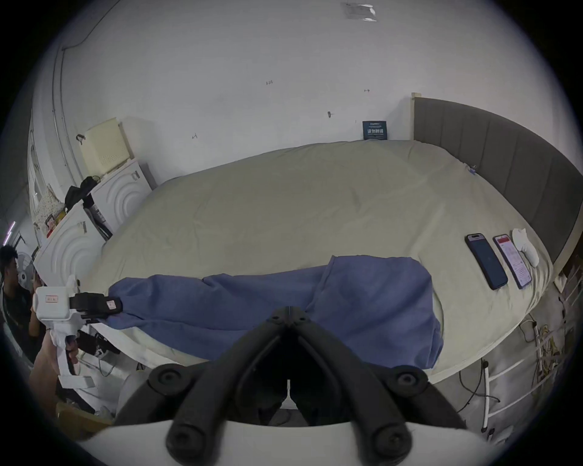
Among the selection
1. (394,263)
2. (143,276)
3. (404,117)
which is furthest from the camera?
(404,117)

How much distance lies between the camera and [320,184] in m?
0.536

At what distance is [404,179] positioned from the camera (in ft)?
1.545

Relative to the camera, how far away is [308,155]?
2.684 ft

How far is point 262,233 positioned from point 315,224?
0.129m

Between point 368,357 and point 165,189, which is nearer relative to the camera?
point 368,357

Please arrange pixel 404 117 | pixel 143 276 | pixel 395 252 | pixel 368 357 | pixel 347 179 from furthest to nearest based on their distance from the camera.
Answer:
pixel 404 117
pixel 347 179
pixel 143 276
pixel 395 252
pixel 368 357

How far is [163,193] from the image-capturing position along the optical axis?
3.050 feet

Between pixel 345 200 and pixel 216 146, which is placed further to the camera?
pixel 216 146

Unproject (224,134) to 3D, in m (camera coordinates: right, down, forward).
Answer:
(-0.476, -0.701, 1.035)

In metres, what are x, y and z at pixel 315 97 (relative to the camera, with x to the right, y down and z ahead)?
(0.150, -0.853, 0.858)

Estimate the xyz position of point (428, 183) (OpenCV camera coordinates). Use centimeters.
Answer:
(44.4, -16.3, 42.7)

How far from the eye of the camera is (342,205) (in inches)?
17.02

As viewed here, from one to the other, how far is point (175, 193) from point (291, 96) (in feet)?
3.031

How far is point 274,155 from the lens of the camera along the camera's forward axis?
0.965m

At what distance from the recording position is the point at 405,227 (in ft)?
1.089

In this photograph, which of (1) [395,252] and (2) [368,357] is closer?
(2) [368,357]

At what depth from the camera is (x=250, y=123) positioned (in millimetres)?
985

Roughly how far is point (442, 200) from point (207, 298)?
2.039 feet

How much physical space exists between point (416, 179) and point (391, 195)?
0.157 metres

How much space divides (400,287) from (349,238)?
0.160 m

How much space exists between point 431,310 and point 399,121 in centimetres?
125.9

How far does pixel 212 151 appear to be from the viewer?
1.116 metres
